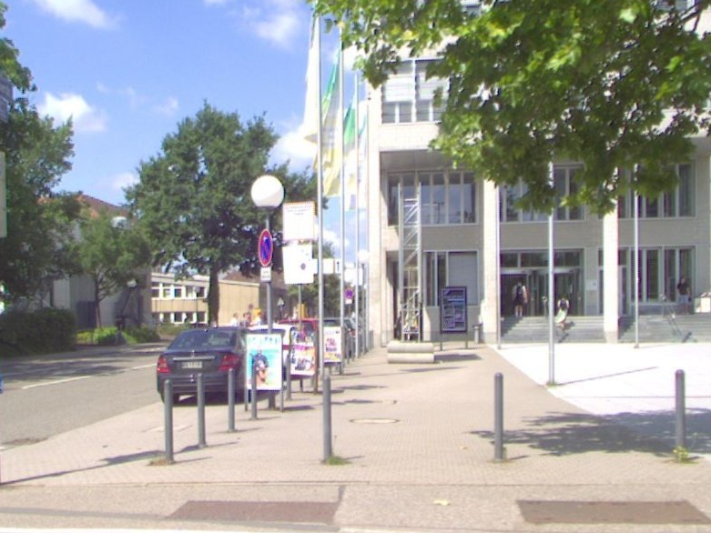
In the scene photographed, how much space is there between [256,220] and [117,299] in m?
13.8

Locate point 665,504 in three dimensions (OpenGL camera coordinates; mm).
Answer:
(2338, -1750, -6980)

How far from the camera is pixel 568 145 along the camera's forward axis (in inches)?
397

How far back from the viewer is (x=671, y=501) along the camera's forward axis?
6.98m

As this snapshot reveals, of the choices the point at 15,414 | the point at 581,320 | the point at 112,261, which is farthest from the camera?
the point at 112,261

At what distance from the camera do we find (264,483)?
7859 millimetres

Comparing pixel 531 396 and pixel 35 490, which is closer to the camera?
pixel 35 490

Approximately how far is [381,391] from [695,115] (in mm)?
9742

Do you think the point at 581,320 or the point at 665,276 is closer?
the point at 581,320

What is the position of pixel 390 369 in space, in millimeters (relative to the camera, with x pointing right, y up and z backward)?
(977, -2907, -26205)

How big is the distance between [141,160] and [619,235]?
42.8m

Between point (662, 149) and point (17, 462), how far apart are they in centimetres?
802

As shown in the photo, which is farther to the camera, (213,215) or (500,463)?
(213,215)

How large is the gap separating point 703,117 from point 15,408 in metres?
11.9

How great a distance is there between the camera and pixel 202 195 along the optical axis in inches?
2678

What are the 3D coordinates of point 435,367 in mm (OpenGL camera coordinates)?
(2391, -2964, -27366)

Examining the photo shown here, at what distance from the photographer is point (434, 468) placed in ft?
27.9

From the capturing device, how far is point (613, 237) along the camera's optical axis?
139 ft

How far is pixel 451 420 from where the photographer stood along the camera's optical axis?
13641mm

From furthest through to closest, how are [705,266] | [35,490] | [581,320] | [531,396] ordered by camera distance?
1. [705,266]
2. [581,320]
3. [531,396]
4. [35,490]

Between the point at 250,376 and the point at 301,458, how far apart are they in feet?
18.9

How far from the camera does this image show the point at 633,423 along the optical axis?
520 inches

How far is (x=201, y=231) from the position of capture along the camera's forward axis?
70706 mm
